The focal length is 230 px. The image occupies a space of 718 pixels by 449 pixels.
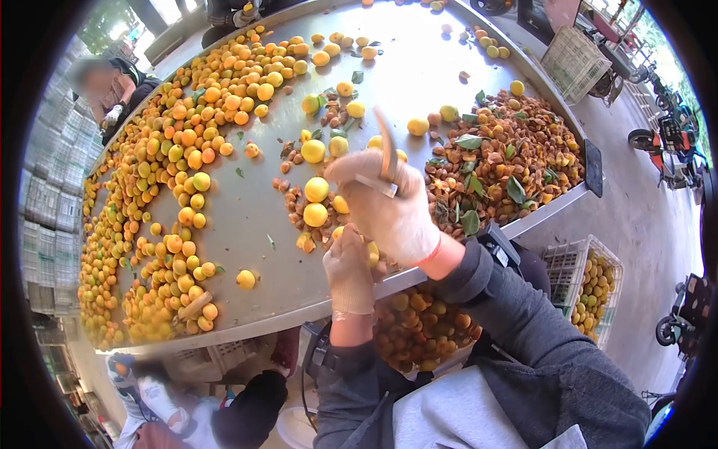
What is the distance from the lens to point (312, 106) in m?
0.454

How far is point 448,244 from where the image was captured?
9.14 inches

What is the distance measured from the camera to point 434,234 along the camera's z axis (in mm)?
228

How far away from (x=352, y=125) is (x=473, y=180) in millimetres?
283

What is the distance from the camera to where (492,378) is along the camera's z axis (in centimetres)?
21.0

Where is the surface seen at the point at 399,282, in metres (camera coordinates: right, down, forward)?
(0.047, 0.089, 0.357)

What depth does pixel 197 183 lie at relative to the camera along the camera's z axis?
0.424 metres

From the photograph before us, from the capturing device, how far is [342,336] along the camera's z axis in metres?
0.273

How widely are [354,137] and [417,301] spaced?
429 millimetres

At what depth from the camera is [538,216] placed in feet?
1.197

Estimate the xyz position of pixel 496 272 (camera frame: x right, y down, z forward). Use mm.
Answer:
(156, 55, 247)

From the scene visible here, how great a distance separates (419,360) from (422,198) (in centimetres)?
50.0

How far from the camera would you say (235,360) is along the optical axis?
606mm

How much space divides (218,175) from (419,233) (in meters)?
0.519

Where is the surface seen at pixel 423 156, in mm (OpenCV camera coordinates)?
(120, -157, 490)

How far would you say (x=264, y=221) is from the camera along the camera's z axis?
0.440m
